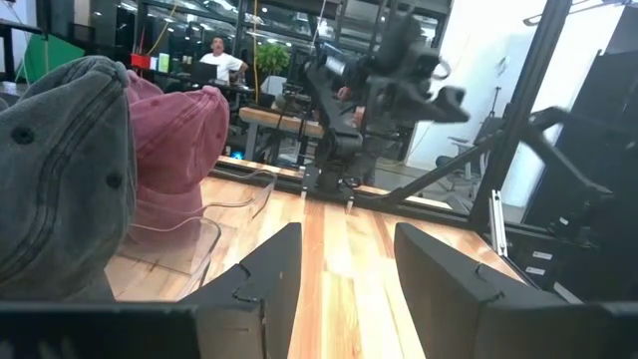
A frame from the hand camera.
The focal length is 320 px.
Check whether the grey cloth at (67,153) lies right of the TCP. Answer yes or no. No
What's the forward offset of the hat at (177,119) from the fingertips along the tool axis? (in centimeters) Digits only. 26.1
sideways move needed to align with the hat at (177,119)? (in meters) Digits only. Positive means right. -0.169
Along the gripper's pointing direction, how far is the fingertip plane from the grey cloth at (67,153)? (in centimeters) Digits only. 9.0
